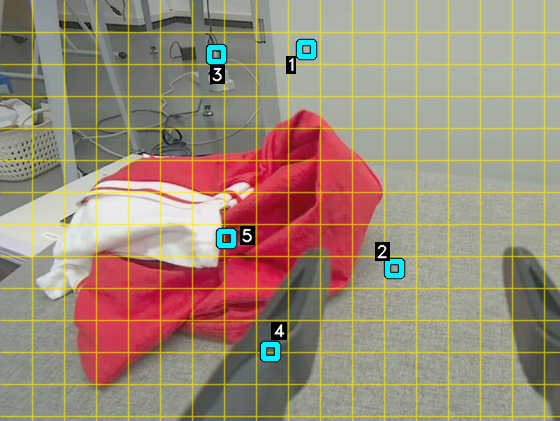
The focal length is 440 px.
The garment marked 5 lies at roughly 28.1 centimeters from the camera.
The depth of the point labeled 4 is 7.7 centimeters.
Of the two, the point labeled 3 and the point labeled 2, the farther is the point labeled 3.
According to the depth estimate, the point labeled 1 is 67.1 centimeters from the camera.
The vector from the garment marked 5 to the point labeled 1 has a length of 47.2 centimeters.
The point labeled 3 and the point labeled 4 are 216.7 centimeters apart.
